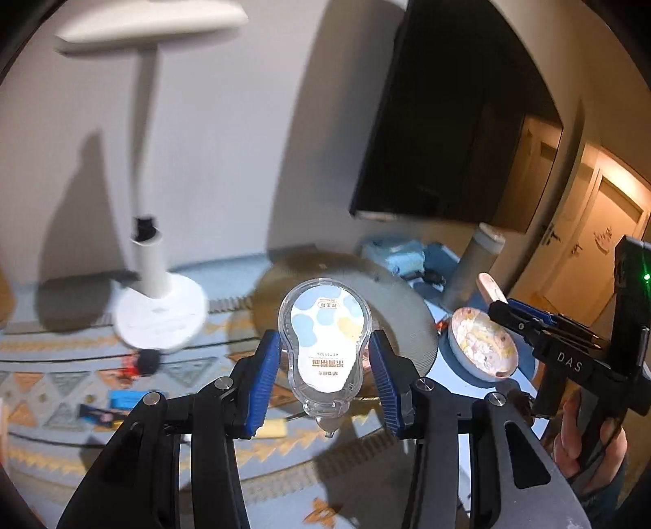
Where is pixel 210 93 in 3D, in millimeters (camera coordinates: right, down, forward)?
(-154, -246, 255)

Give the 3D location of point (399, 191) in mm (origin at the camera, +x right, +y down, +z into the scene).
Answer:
(126, -130, 381)

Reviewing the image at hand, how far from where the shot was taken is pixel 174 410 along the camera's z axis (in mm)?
61

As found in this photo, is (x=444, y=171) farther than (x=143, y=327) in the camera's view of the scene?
Yes

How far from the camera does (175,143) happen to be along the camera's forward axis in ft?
0.910

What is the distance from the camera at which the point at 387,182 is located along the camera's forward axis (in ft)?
1.175

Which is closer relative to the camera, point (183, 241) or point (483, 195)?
point (183, 241)

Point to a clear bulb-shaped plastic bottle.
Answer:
(324, 313)

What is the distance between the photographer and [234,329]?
1.137 feet

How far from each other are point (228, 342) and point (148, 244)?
17.6cm

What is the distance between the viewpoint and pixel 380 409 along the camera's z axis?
29.2cm

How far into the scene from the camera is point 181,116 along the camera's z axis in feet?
0.842

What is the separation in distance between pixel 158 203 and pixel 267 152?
0.625 feet

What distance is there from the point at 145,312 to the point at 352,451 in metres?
0.339

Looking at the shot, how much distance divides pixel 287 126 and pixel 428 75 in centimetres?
23.6

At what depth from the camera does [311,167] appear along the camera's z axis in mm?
402

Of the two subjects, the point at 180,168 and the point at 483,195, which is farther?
the point at 483,195

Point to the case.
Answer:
(490,287)

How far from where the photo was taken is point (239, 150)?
332 mm
